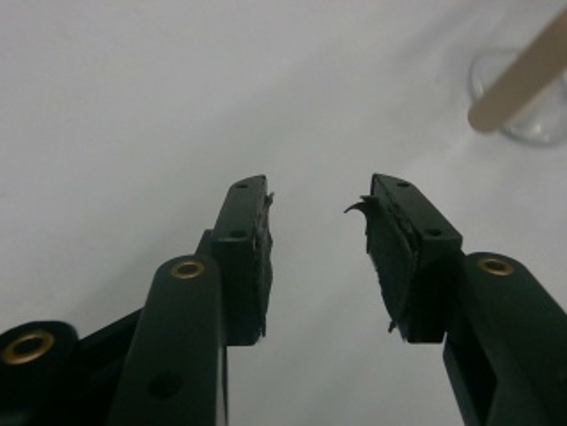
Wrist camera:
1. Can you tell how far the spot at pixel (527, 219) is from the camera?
201 mm
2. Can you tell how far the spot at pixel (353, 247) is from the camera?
183 mm
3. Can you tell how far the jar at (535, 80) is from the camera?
144 mm
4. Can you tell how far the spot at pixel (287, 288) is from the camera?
172 mm
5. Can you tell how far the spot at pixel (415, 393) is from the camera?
161 mm
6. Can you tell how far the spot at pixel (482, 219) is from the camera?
197 mm
